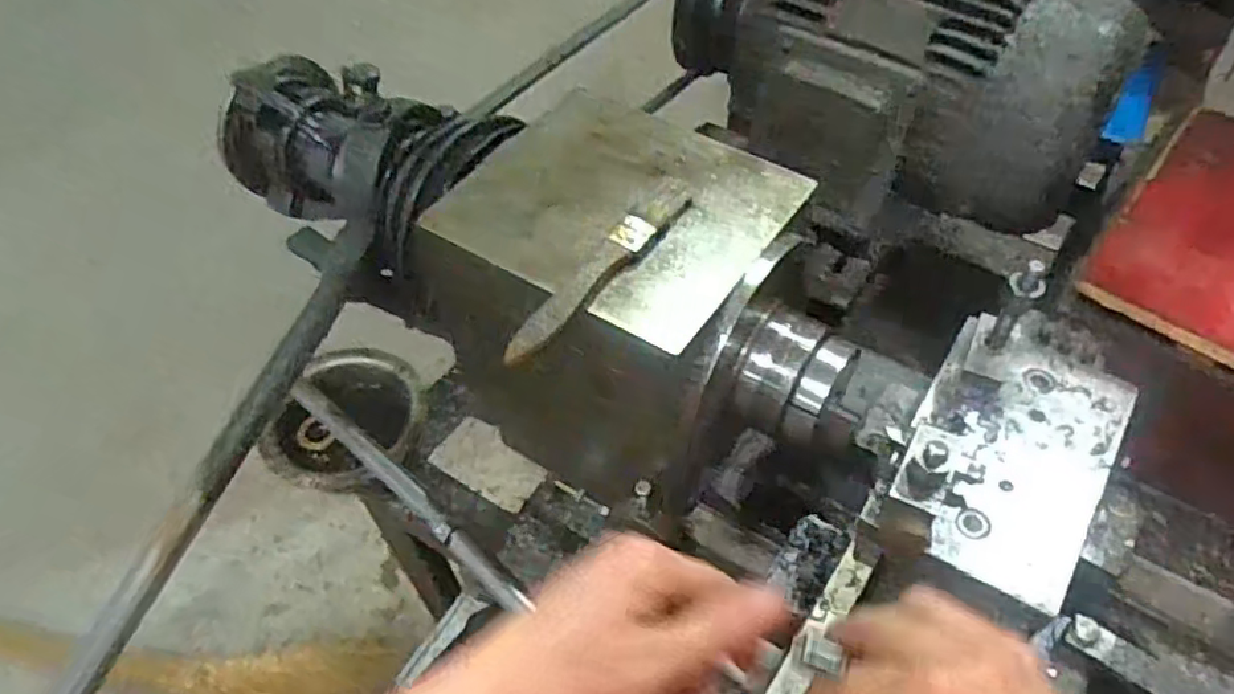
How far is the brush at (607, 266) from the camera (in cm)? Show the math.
Opposite edges: (681, 184), (511, 365)
Actual size across the line of sight ≈ 13.0 cm
Apparent size = √((681 - 511)² + (365 - 184)²) = 248 px
Focal length ≈ 810 px
Distance = focal length · actual size / apparent size = 810 · 13.0 / 248 = 42.5 cm
